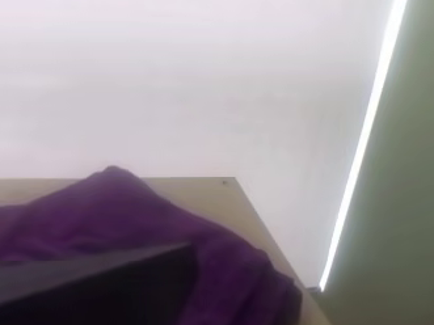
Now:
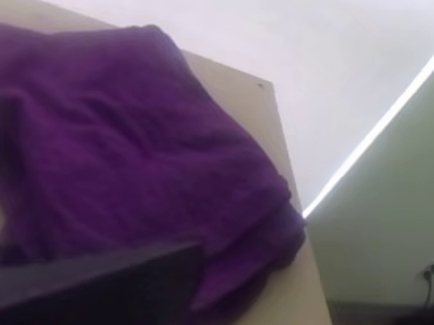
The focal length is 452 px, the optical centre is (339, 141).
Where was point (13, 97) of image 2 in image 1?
[14, 262]
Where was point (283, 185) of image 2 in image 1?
[263, 256]
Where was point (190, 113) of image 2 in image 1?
[165, 226]
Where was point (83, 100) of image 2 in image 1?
[73, 247]
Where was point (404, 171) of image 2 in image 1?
[394, 206]
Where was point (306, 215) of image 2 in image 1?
[324, 282]
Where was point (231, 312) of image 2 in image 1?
out of view
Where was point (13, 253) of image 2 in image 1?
out of view
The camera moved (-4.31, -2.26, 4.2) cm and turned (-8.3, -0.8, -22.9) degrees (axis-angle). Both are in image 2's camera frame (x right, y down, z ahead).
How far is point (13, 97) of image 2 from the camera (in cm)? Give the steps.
In image 1: (14, 262)
Lens distortion: too large to triangulate
Estimated depth ~ 26.1 cm
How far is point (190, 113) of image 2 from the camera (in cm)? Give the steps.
In image 1: (165, 226)
Lens distortion: too large to triangulate
Estimated depth ~ 38.1 cm
